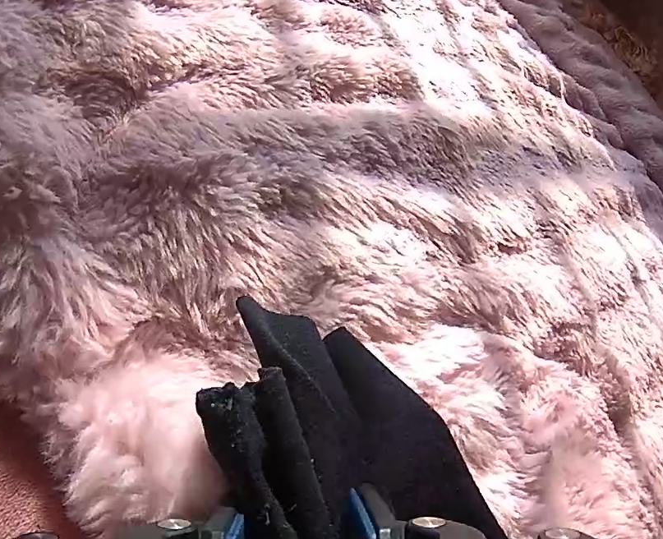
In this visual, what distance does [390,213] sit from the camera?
0.972 feet

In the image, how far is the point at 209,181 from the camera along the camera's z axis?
235mm

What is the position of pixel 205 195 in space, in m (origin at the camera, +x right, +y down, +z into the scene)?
(-0.047, -0.029, 0.230)

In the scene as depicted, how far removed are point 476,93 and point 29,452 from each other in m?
0.45

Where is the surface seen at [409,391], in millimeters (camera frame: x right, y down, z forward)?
(25, 38, 189)

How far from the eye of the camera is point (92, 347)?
0.17 metres

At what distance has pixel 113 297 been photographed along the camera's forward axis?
18.8 centimetres

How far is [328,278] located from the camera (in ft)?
0.81

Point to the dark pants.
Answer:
(296, 444)

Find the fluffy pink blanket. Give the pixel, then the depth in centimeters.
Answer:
[296, 131], 28.9 centimeters

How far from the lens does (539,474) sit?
0.24 m

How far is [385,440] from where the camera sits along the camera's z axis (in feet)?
0.57

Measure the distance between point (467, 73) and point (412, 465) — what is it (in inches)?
17.05

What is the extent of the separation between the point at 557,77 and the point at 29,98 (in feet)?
2.38

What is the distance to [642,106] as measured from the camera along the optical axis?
36.83 inches

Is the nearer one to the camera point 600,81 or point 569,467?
point 569,467

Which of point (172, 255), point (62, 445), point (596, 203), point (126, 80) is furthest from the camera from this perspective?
point (596, 203)

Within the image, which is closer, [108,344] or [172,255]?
[108,344]

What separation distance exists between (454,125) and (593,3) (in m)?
1.59
